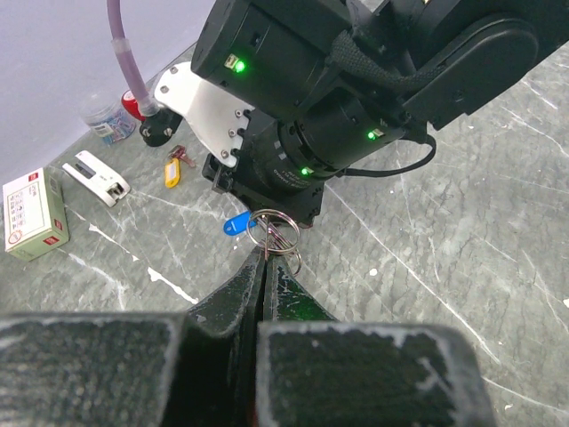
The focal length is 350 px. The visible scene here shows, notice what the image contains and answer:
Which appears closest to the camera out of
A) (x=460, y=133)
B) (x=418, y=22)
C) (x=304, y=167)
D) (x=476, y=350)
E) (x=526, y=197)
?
(x=418, y=22)

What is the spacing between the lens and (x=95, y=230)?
1.392 ft

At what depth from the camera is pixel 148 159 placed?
0.480 meters

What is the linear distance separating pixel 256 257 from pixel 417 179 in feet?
0.988

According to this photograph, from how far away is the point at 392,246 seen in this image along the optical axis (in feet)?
1.121

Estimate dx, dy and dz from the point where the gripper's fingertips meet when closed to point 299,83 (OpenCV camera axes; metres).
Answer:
(0.007, -0.086, 0.027)

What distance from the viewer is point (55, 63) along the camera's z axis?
0.493 meters

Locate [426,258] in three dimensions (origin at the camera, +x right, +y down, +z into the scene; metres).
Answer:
(0.135, 0.040, 0.329)

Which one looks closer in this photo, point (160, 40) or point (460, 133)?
point (460, 133)

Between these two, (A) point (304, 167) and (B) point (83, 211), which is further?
(B) point (83, 211)

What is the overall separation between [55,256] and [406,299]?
398mm

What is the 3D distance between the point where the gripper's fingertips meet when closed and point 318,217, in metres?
0.231

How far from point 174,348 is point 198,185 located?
414 mm

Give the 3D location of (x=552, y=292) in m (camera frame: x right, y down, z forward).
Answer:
(0.228, 0.065, 0.292)

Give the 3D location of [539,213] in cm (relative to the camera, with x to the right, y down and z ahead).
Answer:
(24.7, -0.3, 33.3)

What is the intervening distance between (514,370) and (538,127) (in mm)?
276

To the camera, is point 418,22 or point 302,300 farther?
point 418,22

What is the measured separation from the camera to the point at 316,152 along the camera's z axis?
0.736 feet

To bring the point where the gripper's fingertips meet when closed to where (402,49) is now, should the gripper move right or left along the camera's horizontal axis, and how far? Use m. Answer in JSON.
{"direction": "right", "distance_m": 0.061}

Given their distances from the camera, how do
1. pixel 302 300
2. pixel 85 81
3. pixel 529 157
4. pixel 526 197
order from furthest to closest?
pixel 85 81
pixel 529 157
pixel 526 197
pixel 302 300

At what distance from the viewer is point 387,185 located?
1.259 feet

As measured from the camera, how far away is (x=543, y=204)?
0.338 meters

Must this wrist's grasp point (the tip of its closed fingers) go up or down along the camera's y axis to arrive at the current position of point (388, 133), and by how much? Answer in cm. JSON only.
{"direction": "up", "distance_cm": 6.6}

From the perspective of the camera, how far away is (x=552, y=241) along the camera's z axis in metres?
0.316

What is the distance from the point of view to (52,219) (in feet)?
1.331

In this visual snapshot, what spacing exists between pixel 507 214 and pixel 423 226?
0.081 m

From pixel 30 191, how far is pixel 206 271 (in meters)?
0.259
